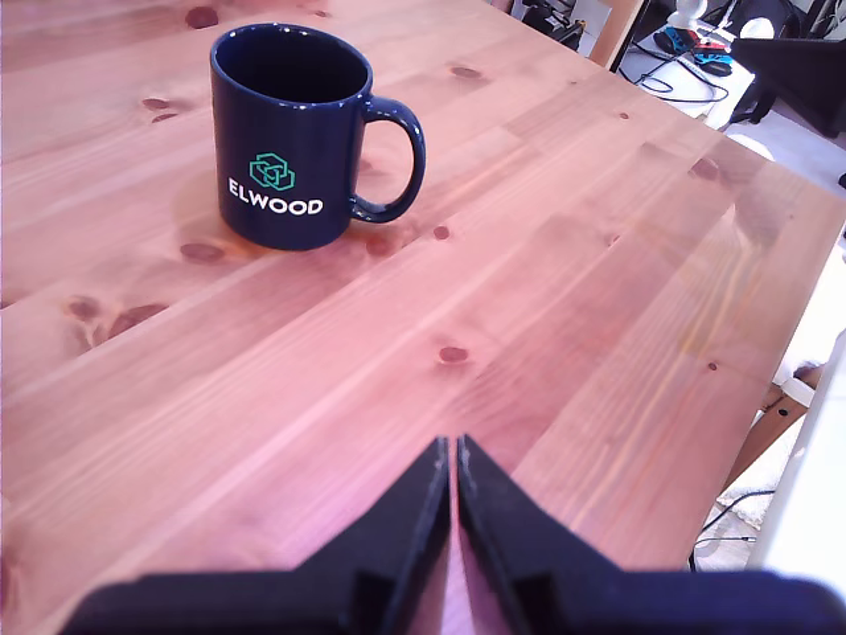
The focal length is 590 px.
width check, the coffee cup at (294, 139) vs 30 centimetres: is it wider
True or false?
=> False.
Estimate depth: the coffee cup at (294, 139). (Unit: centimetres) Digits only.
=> 30.1
